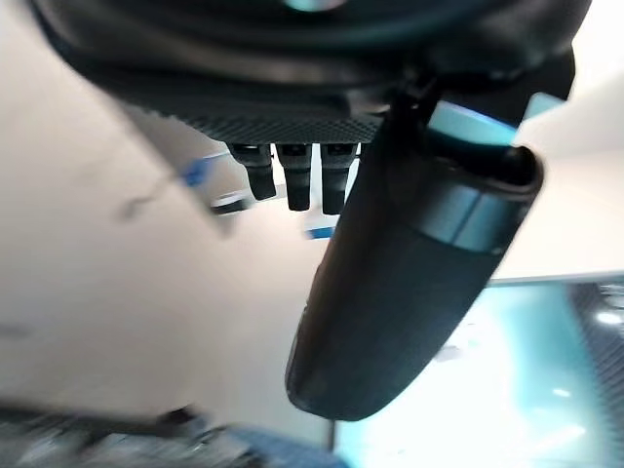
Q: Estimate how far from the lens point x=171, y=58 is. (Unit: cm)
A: 4.7 centimeters
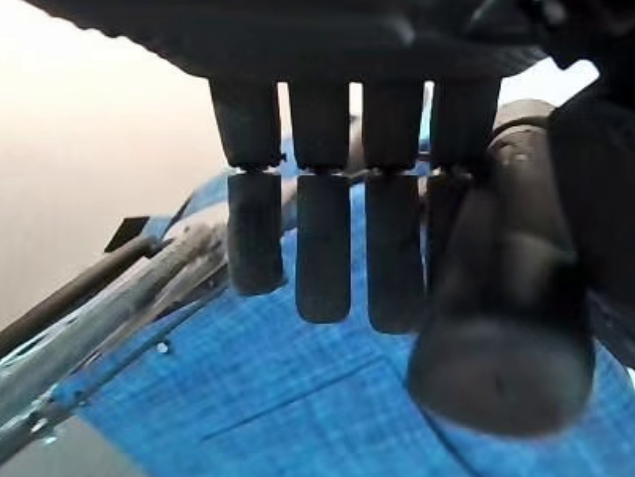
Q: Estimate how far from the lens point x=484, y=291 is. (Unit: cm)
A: 9.1 centimeters
